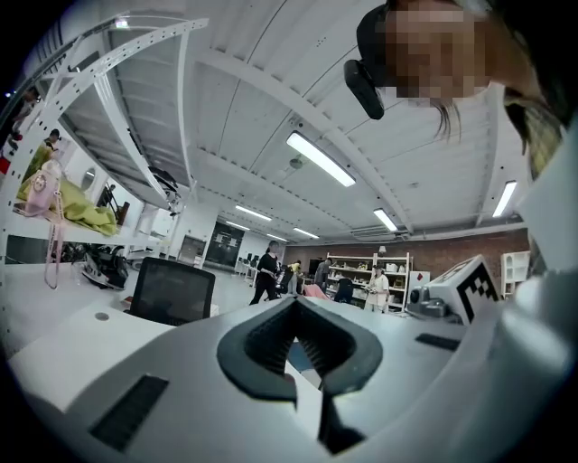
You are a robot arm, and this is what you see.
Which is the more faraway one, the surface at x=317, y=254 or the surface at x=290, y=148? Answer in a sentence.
The surface at x=317, y=254 is further away.
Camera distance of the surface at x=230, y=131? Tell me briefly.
Roughly 188 centimetres from the viewpoint.
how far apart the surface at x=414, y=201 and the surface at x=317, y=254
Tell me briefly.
424 centimetres or so.
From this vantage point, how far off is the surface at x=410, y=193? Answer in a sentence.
The depth is 220 centimetres.
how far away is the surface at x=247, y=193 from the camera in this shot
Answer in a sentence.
That's 392 centimetres.
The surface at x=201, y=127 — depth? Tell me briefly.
Looks like 178 centimetres.
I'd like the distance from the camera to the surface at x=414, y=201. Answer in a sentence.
That's 235 centimetres.
